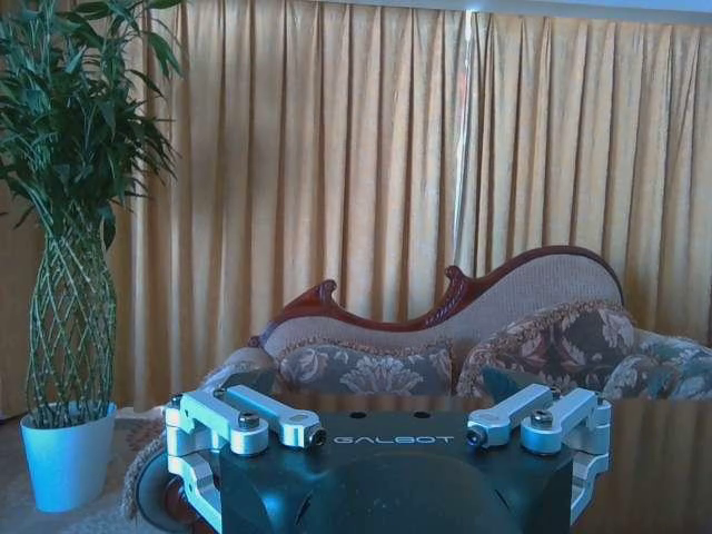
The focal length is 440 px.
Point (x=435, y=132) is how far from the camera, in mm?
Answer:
Roughly 2431 millimetres from the viewpoint.
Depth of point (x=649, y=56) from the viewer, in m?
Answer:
Roughly 2.520 metres.
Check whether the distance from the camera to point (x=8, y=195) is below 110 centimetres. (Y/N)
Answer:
N
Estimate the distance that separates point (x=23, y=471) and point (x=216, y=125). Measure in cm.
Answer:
Estimated: 189.0 centimetres.
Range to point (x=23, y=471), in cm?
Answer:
About 194.7 centimetres.
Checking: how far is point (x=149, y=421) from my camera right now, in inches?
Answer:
Roughly 96.8 inches.
